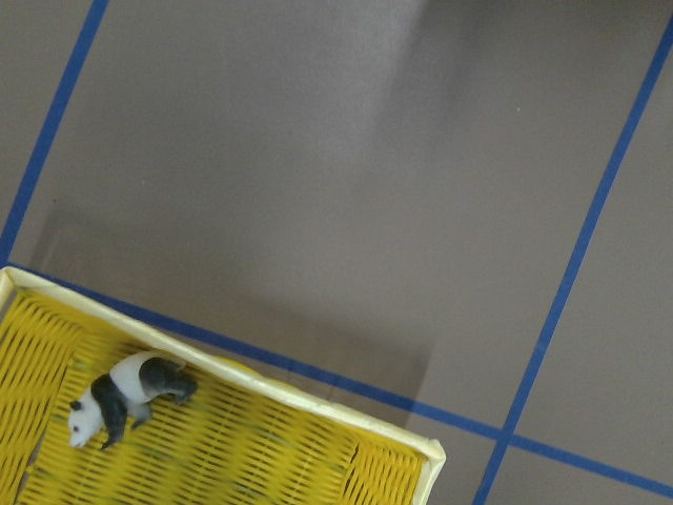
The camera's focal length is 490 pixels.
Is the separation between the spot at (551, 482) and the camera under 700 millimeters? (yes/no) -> Yes.
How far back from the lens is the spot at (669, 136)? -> About 387 millimeters.
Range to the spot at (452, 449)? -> About 382 millimeters.
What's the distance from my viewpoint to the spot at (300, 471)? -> About 357 millimeters.
